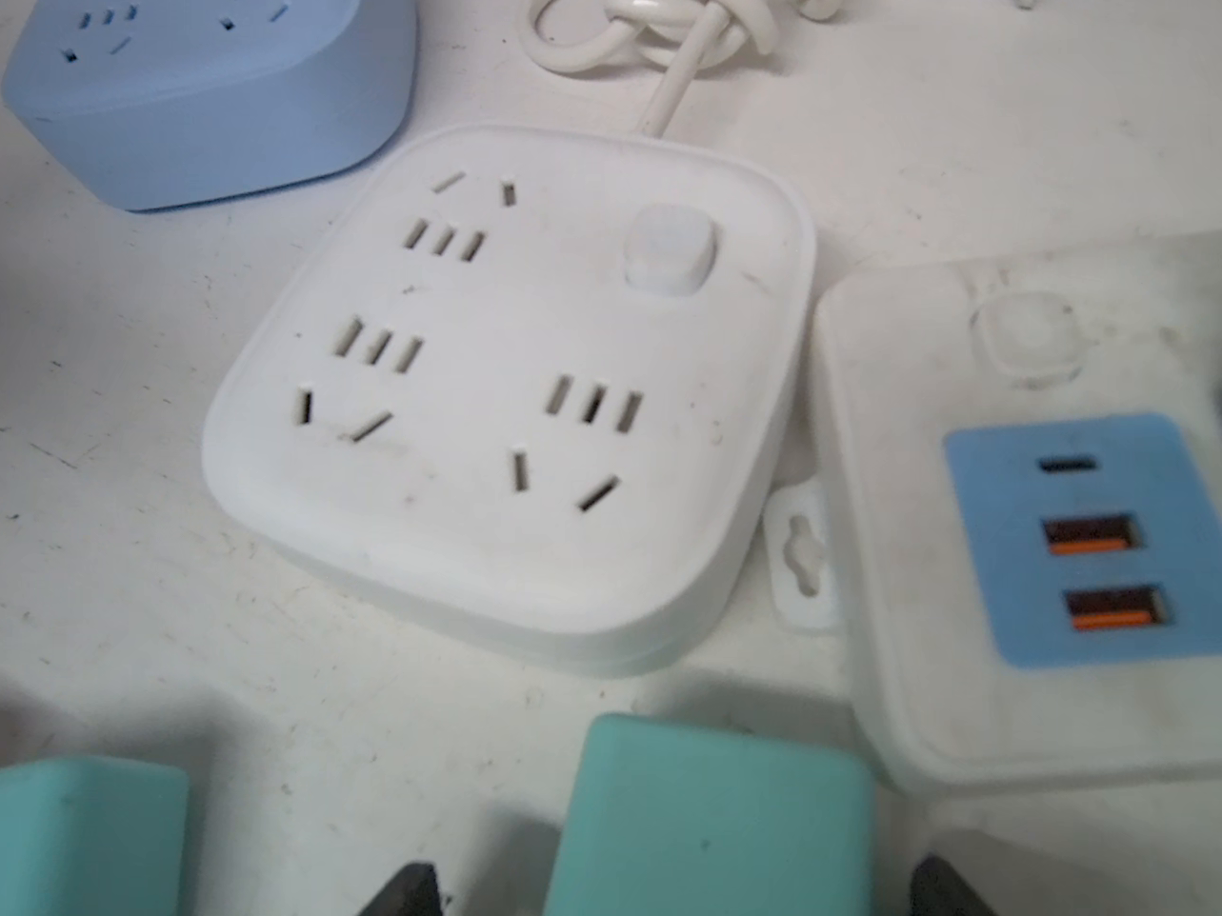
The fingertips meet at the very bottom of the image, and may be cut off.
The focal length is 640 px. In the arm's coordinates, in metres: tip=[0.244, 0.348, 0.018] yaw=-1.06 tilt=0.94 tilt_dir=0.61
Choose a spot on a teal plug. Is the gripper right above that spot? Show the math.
Teal plug: at (704, 855)
Where the gripper would land: (667, 891)
Offset right in the picture: about 0.007 m
Offset up in the picture: about 0.004 m
Picture right, in the arm's axes = (cos(yaw), sin(yaw)) = (cos(-1.06), sin(-1.06)) = (0.489, -0.872)
Picture up, in the arm's axes = (-sin(yaw), cos(yaw)) = (0.872, 0.489)
Move = offset right * picture right + offset up * picture up = 0.007 * (0.489, -0.872) + 0.004 * (0.872, 0.489) = (0.007, -0.004) m
Goal = tip + move = (0.244, 0.348) + (0.007, -0.004) = (0.251, 0.344) m
Length of the move = sqrt(0.007^2 + (-0.004)^2) = 0.008 m
Lined up (within 0.02 m)? 0.008 < 0.02, so yes
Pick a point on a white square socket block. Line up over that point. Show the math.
White square socket block: at (516, 388)
Where the gripper would land: (667, 891)
Offset right in the picture: about -0.021 m
Offset up in the picture: about 0.070 m
Picture right, in the arm's axes = (cos(yaw), sin(yaw)) = (cos(-1.06), sin(-1.06)) = (0.489, -0.872)
Picture up, in the arm's axes = (-sin(yaw), cos(yaw)) = (0.872, 0.489)
Move = offset right * picture right + offset up * picture up = -0.021 * (0.489, -0.872) + 0.070 * (0.872, 0.489) = (0.051, 0.053) m
Goal = tip + move = (0.244, 0.348) + (0.051, 0.053) = (0.295, 0.401) m
Length of the move = sqrt(0.051^2 + 0.053^2) = 0.074 m
Lined up before moving (within 0.02 m)? 0.074 >= 0.02, so no
